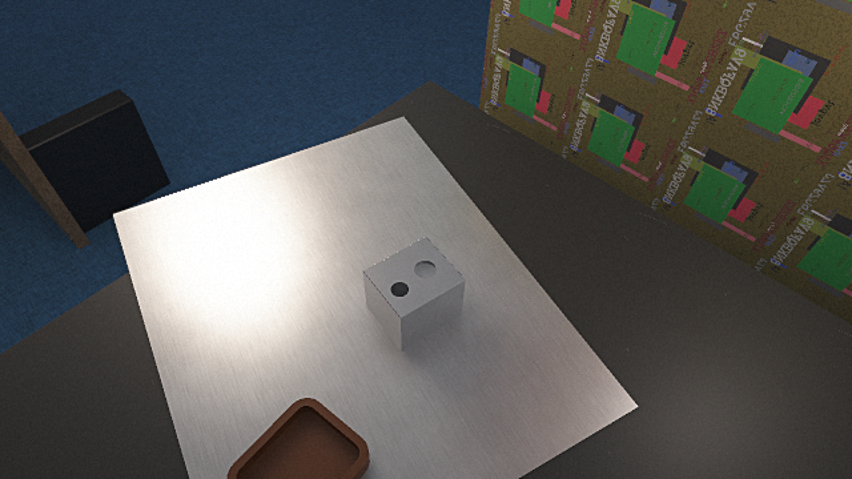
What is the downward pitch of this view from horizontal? about 51 deg
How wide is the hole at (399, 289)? about 1.9 cm
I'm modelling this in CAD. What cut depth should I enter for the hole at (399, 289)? about 1.6 cm
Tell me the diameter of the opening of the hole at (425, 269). about 2.4 cm
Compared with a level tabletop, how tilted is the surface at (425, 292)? about 0 deg
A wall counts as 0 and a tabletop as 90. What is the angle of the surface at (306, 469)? about 90 deg
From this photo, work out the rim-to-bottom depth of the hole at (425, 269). about 0.5 cm
